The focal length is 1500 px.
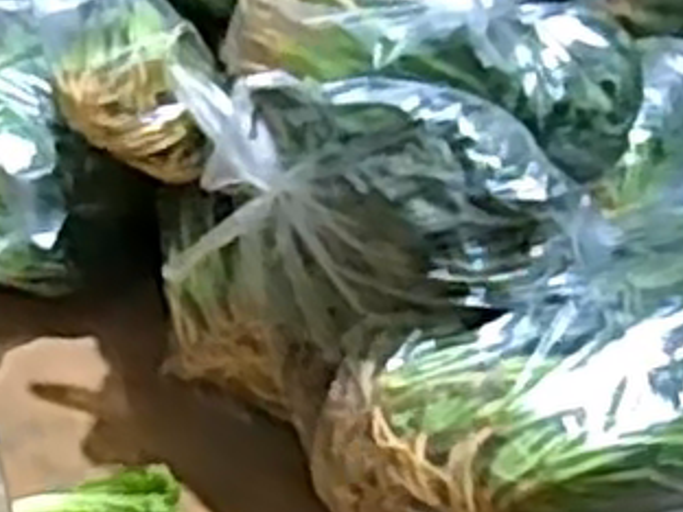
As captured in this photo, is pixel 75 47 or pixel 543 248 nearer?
pixel 543 248

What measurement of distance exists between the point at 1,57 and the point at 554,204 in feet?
1.838

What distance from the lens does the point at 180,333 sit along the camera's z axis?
133.9 centimetres

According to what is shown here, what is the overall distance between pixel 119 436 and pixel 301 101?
0.412 metres

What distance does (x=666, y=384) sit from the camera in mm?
1107

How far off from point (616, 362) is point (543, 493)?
11.1 centimetres

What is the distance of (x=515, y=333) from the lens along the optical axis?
1.146 meters

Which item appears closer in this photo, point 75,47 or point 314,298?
point 314,298

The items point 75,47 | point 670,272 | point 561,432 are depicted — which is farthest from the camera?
point 75,47

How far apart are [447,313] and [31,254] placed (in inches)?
16.05

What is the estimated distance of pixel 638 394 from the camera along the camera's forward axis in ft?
3.621

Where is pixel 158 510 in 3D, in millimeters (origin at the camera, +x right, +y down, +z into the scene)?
(-152, 212, 1241)

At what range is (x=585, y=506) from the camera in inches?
44.93

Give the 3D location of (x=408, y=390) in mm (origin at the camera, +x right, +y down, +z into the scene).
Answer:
(50, 100, 1123)

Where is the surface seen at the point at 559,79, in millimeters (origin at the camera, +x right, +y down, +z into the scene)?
(175, -142, 1215)

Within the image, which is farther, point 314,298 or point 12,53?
point 12,53

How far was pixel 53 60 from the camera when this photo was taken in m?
1.376

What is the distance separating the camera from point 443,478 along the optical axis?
3.617ft

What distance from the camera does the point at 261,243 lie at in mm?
1251

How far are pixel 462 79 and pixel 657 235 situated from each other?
0.229 meters

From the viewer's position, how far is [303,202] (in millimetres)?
1203

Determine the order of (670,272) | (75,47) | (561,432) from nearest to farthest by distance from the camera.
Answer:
(561,432) → (670,272) → (75,47)

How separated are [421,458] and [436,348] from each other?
9.2 cm
